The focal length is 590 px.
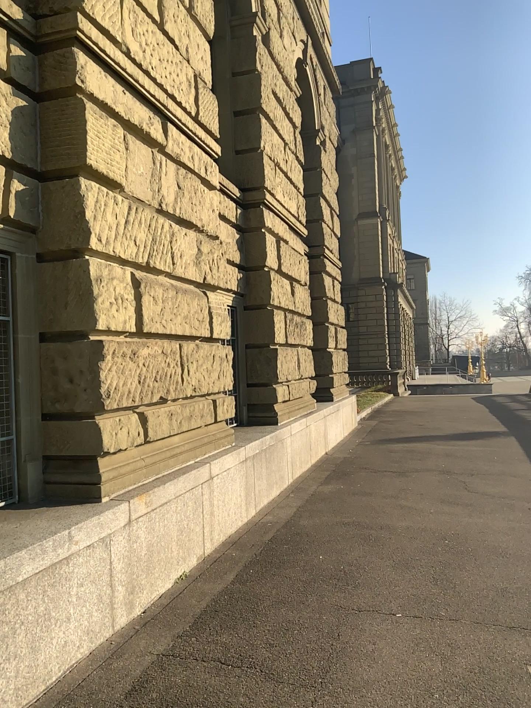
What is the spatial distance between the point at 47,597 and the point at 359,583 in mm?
2102

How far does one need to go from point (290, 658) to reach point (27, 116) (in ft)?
11.4

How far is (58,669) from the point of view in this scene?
113 inches

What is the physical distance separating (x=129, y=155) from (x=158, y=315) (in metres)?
1.19

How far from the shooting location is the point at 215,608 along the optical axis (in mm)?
3646

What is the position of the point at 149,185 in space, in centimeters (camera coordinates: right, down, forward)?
(-88, -123, 451)

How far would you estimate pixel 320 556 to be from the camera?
14.9 ft

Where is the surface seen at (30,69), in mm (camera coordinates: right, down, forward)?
(-1453, -1721, 3656)

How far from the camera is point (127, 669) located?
2.94m

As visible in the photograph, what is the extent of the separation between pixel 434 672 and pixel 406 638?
34cm

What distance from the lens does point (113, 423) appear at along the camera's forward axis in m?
3.77

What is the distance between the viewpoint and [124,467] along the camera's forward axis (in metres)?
3.88

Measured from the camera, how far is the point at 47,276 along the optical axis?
367 centimetres

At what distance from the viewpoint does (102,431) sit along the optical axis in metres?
3.67

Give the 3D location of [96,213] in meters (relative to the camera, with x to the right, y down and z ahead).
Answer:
(-1.08, -0.86, 3.80)

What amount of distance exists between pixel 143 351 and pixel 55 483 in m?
1.05

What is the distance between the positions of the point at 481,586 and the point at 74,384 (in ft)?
9.76

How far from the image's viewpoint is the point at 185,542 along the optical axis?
166 inches
